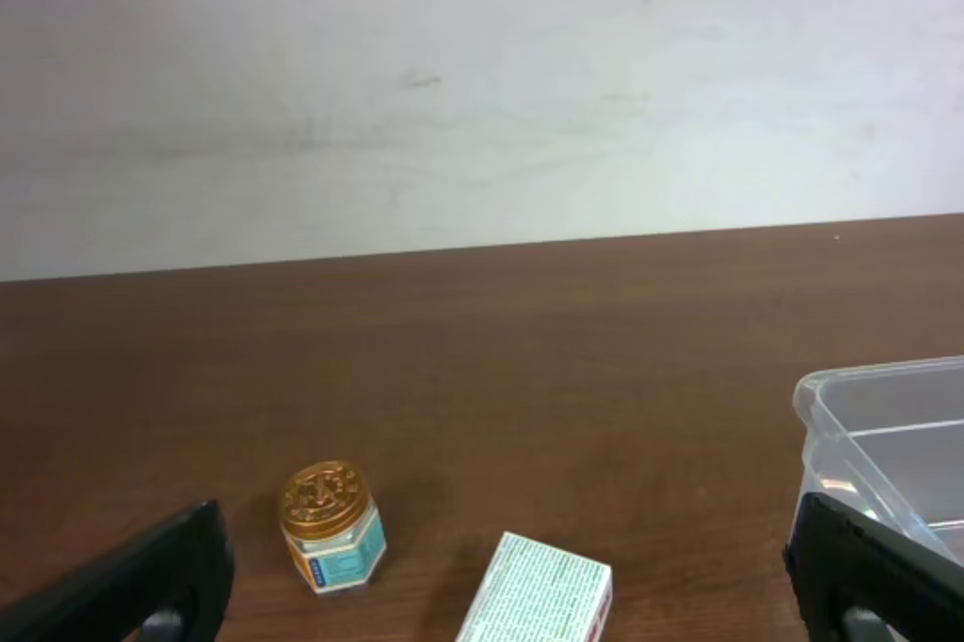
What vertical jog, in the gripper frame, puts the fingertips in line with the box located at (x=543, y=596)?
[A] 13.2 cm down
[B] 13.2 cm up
A
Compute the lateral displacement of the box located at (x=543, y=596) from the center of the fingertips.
1.1 cm to the right
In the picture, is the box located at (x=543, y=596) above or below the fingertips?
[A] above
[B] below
B
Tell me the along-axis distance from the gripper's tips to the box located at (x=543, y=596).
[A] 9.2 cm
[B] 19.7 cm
A
